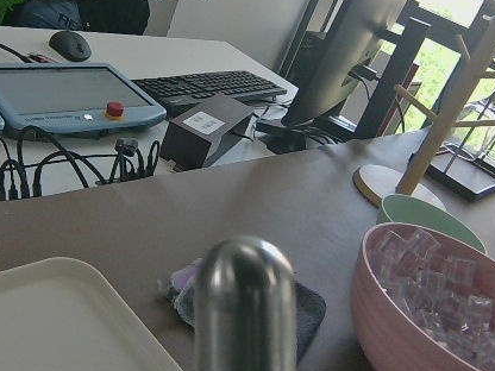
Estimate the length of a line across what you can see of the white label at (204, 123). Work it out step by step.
Real size ≈ 5.2 cm
Edge pixels: (191, 116), (217, 130)
Apparent size = √((217 - 191)² + (130 - 116)²) = 30 px
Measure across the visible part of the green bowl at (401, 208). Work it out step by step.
Real size ≈ 12.3 cm
Edge pixels: (380, 205), (471, 231)
Apparent size = √((471 - 380)² + (231 - 205)²) = 95 px
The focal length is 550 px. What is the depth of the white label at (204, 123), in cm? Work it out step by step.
Depth = focal length × real size / apparent size = 550 × 5.2 / 30 = 95.3 cm
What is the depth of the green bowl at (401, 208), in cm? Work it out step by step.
Depth = focal length × real size / apparent size = 550 × 12.3 / 95 = 71.2 cm
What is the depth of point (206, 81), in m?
1.274
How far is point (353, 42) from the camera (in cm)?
93.4
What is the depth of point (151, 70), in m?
1.266
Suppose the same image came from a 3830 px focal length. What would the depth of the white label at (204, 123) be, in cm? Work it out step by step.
Depth = focal length × real size / apparent size = 3830 × 5.2 / 30 = 663.9 cm
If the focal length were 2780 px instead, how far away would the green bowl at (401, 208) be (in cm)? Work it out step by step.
Depth = focal length × real size / apparent size = 2780 × 12.3 / 95 = 359.9 cm
